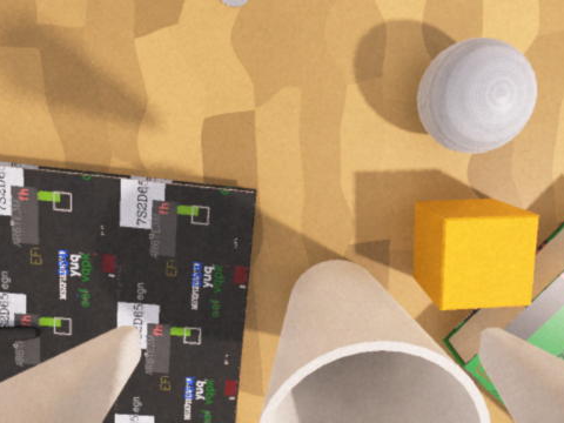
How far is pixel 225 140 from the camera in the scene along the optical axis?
0.223m

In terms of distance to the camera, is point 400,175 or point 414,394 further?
point 400,175

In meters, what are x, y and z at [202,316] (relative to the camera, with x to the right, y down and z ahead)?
(-0.043, 0.057, 0.229)

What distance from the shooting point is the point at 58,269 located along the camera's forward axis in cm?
22.4

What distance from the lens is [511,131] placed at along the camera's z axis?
0.174 m

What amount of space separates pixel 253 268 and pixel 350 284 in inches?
2.80

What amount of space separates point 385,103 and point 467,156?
55 millimetres

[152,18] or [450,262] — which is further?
[152,18]

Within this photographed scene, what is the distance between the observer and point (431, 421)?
16.1cm

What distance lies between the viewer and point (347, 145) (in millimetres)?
222

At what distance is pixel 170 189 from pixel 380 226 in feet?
0.376

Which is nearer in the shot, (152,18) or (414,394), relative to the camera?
(414,394)

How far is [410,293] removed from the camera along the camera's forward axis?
23.9cm

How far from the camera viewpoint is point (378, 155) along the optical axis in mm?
223

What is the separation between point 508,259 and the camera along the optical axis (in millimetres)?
187

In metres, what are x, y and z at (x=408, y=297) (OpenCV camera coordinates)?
(0.075, 0.051, 0.240)

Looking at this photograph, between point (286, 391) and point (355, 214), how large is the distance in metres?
0.123

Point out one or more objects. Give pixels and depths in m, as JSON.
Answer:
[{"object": "plug", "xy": [2, 334], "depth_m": 0.224}, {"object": "ball", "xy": [476, 95], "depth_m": 0.167}, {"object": "cup", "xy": [363, 380], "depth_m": 0.209}, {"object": "book", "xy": [96, 280], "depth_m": 0.225}, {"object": "cube", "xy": [475, 253], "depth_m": 0.186}]
